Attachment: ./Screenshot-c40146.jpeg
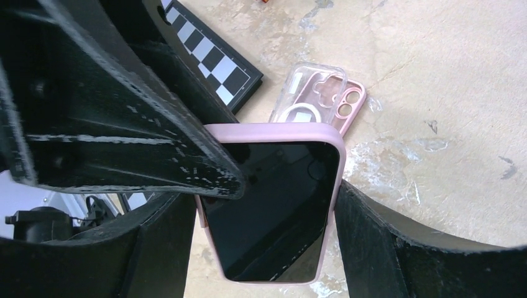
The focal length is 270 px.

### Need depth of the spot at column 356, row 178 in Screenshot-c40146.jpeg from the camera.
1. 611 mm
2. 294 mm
2

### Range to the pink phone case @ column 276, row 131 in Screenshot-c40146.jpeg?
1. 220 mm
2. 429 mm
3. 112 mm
3

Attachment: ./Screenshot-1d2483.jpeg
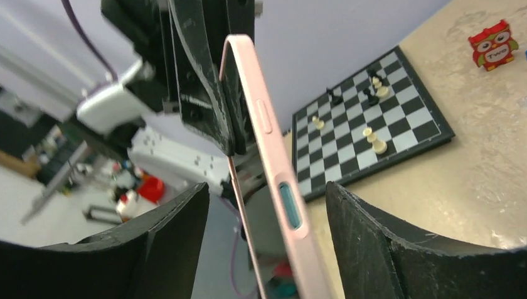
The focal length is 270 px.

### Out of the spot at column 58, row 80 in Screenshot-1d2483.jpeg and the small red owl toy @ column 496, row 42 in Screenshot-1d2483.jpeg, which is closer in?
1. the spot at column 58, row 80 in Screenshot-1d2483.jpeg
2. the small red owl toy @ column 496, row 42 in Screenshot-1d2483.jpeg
2

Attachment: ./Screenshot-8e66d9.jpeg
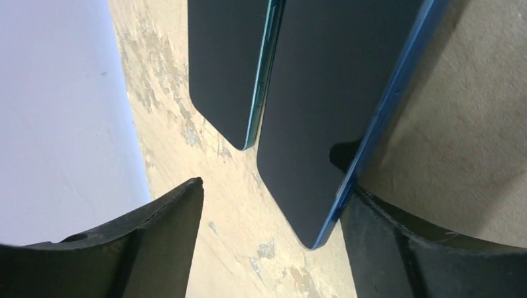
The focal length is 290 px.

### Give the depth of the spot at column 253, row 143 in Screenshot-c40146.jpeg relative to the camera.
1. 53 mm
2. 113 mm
2

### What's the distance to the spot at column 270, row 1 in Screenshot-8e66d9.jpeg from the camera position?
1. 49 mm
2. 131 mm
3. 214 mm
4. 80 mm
2

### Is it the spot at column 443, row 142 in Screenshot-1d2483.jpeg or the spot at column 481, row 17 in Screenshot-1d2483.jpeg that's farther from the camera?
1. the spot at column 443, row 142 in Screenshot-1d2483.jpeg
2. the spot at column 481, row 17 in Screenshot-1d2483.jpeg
2

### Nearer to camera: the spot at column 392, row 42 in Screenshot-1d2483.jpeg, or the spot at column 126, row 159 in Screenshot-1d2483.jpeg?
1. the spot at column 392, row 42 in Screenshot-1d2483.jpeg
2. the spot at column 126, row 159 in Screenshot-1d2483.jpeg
2

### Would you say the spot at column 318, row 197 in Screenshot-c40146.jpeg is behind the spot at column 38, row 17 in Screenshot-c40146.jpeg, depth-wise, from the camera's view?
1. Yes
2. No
1

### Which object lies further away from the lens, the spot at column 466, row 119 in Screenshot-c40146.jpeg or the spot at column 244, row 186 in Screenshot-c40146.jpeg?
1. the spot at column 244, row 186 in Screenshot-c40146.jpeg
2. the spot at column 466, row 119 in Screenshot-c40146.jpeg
2

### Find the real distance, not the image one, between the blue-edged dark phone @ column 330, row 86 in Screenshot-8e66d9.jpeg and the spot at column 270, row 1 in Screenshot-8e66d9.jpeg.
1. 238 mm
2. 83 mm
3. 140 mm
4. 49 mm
4

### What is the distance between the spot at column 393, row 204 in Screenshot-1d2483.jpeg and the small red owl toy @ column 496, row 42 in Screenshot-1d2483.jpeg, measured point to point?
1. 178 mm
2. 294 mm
2

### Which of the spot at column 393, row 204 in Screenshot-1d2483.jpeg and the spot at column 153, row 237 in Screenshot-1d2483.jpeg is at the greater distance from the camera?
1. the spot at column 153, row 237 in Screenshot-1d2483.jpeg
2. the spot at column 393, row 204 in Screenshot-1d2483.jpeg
2

